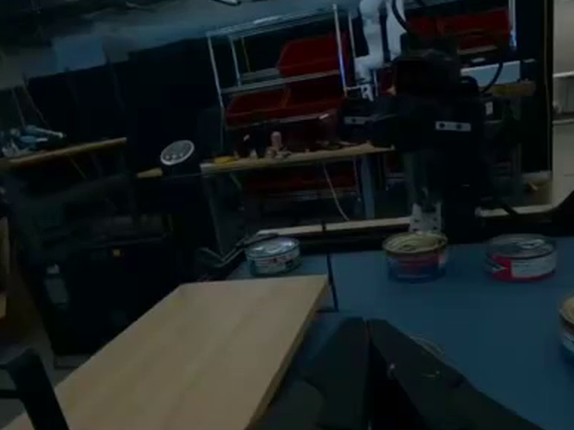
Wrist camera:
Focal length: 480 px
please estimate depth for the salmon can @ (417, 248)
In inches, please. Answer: Maybe 24.1 inches.
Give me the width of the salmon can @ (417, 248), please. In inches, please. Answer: Around 3.0 inches across.
